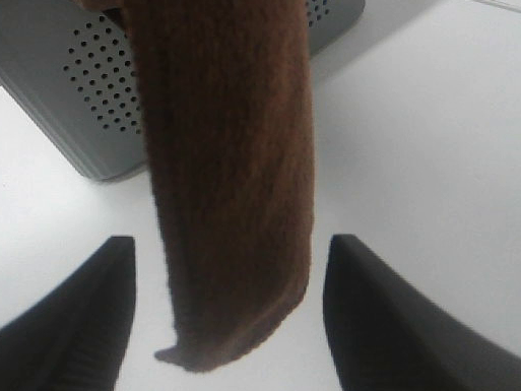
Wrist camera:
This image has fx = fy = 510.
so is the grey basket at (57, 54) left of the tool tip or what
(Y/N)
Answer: Y
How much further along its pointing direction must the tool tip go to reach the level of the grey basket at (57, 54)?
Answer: 264mm
